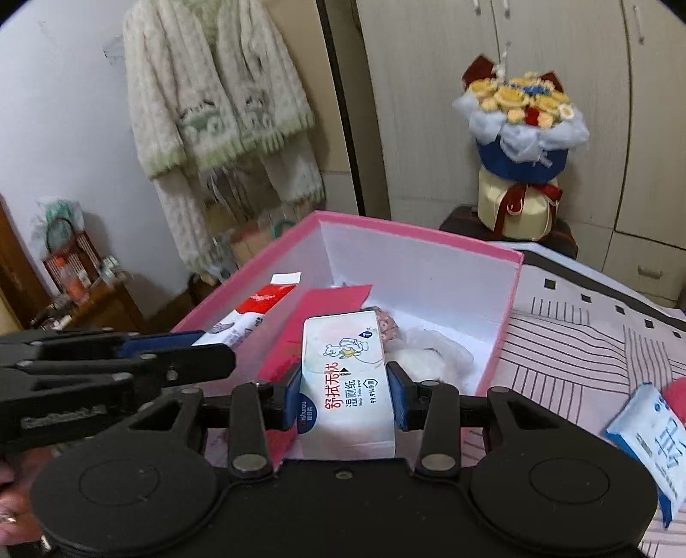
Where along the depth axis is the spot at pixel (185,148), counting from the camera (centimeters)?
72.7 centimeters

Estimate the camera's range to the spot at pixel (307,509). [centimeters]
4.5 centimeters

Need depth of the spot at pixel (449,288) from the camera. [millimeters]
277 millimeters

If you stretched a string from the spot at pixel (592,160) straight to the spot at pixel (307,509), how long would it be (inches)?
36.4 inches

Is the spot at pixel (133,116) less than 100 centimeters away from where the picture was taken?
yes

